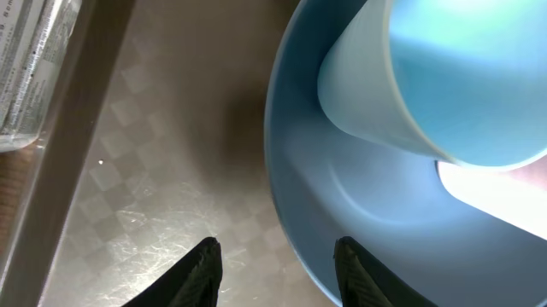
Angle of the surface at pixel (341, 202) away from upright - 72°
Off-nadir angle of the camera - 12°
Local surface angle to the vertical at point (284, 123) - 32°
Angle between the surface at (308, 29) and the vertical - 36°
